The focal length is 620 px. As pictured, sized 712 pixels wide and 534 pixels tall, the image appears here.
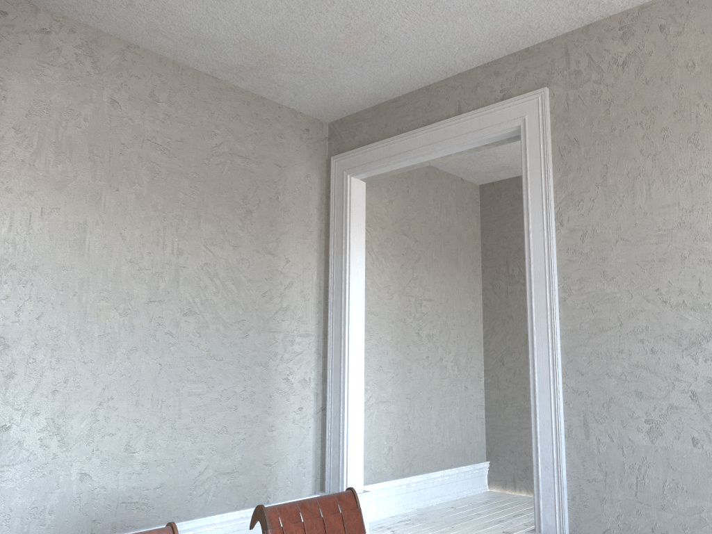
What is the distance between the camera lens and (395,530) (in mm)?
4757

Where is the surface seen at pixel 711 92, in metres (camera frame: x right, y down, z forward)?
(1.72, -0.92, 3.23)

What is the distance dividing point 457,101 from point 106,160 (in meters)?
2.35

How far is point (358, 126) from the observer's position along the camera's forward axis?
16.4 feet

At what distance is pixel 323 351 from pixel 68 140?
2.37 meters

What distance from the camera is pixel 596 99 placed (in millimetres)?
3647

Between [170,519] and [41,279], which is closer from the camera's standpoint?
[41,279]

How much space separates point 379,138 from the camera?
482 cm

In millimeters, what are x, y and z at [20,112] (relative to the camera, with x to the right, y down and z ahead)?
(-2012, -860, 3422)

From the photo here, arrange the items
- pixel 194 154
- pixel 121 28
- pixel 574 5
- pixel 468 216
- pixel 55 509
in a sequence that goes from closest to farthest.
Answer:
pixel 55 509, pixel 574 5, pixel 121 28, pixel 194 154, pixel 468 216

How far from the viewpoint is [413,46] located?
13.2ft

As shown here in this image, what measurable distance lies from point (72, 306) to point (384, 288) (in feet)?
8.90

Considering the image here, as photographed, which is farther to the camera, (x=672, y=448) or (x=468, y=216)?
(x=468, y=216)

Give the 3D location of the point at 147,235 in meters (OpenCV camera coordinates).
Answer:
(-1.49, -0.20, 3.91)

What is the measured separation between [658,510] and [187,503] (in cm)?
277

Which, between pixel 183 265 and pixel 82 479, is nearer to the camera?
pixel 82 479

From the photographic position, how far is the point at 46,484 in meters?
3.32

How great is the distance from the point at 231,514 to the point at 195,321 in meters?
1.31

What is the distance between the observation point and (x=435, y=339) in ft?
19.9

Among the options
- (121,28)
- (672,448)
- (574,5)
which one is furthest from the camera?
(121,28)

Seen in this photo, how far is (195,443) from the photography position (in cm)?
400

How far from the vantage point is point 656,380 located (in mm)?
3226

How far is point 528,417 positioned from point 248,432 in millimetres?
3093
